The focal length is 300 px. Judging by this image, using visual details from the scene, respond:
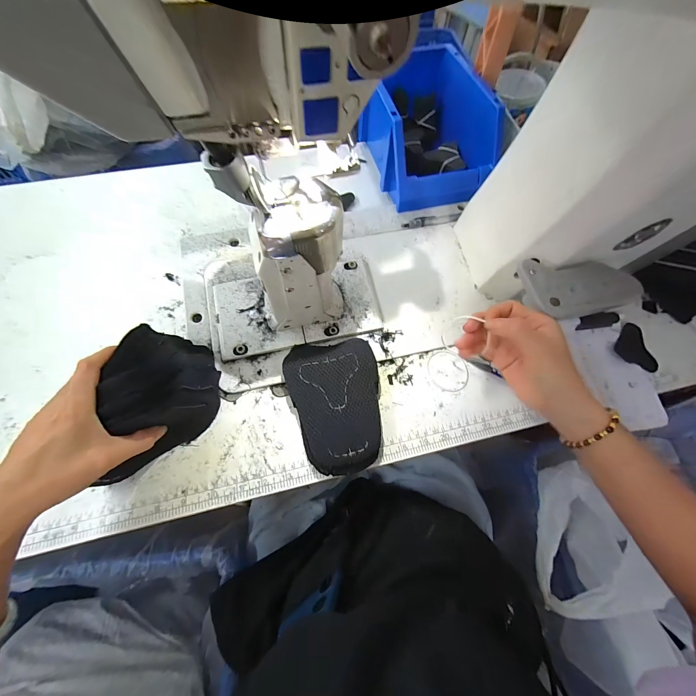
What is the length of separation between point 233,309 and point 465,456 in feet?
1.663

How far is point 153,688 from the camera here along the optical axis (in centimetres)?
34.8

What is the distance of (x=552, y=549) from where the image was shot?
393mm

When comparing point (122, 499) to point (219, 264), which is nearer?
point (122, 499)

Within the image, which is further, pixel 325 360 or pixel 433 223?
pixel 433 223

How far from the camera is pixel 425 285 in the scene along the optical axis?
0.399m

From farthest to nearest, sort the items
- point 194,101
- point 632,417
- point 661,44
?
point 632,417
point 661,44
point 194,101

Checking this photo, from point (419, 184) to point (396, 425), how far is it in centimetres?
33.5

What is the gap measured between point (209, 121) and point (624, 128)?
0.278m

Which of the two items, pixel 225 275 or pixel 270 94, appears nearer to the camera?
pixel 270 94

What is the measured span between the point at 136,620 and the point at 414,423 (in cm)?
50.0

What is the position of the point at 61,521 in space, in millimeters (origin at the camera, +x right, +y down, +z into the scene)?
(-284, 172, 292)

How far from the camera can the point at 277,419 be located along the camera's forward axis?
34.0 cm

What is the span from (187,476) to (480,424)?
0.330 metres

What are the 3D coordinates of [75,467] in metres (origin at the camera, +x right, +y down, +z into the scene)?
(-0.211, 0.092, 0.228)

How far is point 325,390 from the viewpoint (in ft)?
1.082

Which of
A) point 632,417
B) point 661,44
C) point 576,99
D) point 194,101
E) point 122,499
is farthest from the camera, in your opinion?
point 632,417

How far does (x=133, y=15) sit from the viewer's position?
8.7cm

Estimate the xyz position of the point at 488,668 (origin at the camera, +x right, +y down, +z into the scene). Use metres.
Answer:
(0.098, 0.223, 0.206)

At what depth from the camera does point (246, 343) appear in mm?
356

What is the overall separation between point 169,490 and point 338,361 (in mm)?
222

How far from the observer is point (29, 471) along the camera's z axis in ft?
0.706

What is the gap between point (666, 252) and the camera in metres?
0.371
